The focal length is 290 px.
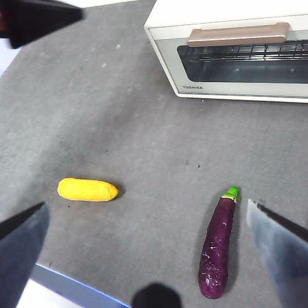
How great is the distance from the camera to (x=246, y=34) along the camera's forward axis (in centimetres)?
38.1

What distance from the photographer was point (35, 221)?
0.112 m

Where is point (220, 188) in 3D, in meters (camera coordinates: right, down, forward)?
(0.113, 0.059, 0.495)

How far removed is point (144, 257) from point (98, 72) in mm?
507

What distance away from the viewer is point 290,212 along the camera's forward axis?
43.7 centimetres

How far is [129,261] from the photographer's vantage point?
1.612 feet

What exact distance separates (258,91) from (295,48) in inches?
4.27

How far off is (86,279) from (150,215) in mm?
155

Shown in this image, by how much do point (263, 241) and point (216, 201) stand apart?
37.5 centimetres

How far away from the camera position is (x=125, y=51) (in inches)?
30.75

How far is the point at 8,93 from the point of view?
892 mm

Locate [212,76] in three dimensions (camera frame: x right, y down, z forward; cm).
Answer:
(10.4, -13.9, 51.4)

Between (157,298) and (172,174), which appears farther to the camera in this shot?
(172,174)

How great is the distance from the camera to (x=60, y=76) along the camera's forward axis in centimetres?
83.2

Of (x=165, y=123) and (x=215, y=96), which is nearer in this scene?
(x=215, y=96)

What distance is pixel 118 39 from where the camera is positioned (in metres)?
0.818

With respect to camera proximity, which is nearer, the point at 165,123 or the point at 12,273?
the point at 12,273

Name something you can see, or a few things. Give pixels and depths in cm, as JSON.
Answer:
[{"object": "eggplant", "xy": [218, 246], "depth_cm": 41.5}]
